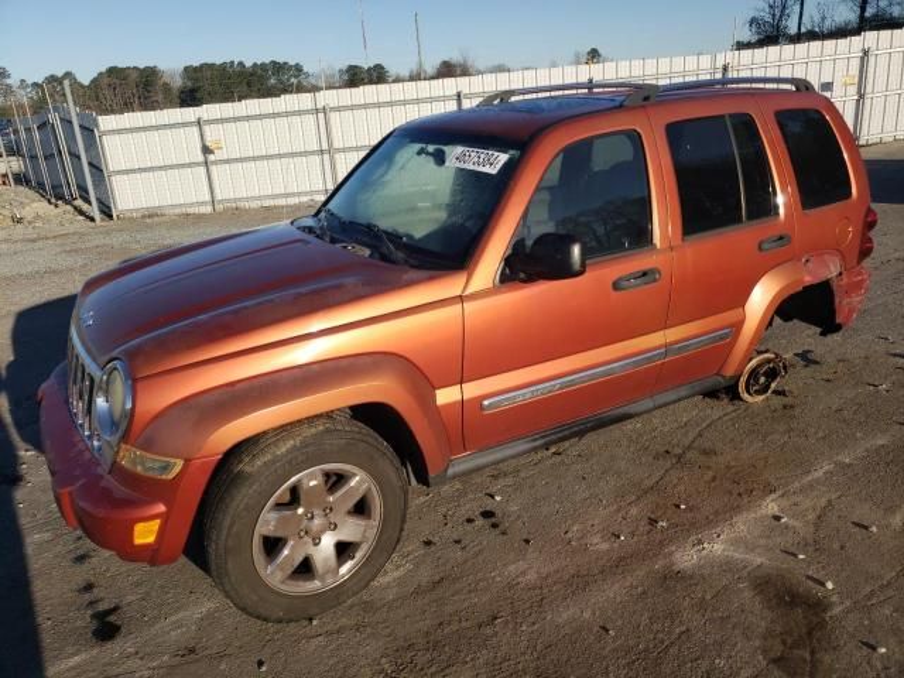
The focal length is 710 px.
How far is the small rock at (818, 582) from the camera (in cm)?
295.7
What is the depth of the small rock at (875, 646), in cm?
260.4
